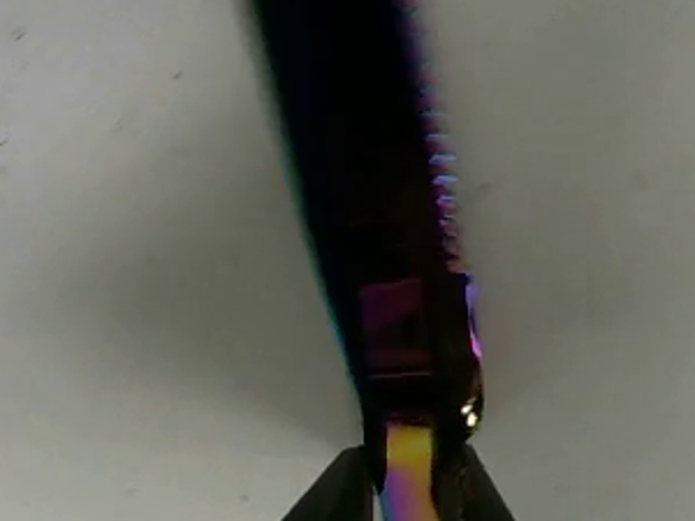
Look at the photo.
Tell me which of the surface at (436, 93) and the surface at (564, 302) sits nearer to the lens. The surface at (436, 93)
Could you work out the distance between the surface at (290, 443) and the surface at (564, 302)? 5.5 centimetres
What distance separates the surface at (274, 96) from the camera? 10.9 centimetres
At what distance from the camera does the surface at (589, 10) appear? 9.9 centimetres
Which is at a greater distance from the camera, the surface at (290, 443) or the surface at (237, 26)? The surface at (290, 443)
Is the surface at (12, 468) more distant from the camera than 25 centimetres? No
